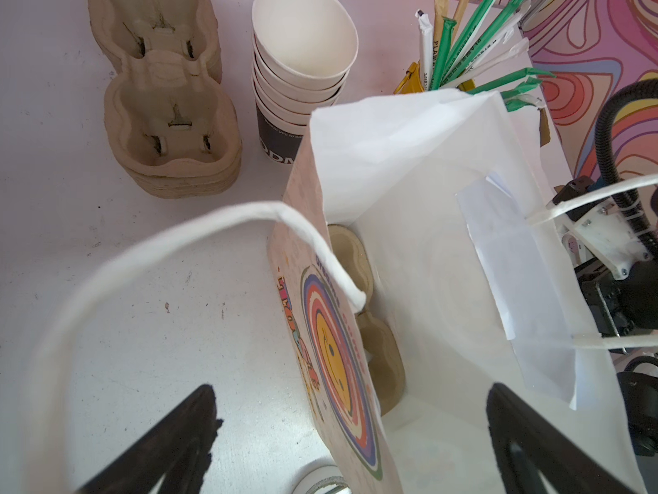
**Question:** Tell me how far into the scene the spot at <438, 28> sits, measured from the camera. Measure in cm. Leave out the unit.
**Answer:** 28.9

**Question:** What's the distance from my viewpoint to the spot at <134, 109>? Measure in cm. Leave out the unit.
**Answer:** 27.7

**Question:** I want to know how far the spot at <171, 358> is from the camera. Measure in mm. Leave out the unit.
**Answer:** 311

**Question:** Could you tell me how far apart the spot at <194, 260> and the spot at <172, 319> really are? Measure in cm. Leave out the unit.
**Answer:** 6.4

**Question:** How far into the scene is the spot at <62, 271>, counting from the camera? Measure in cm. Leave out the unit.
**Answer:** 30.3

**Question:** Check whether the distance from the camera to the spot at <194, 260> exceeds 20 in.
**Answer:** No.

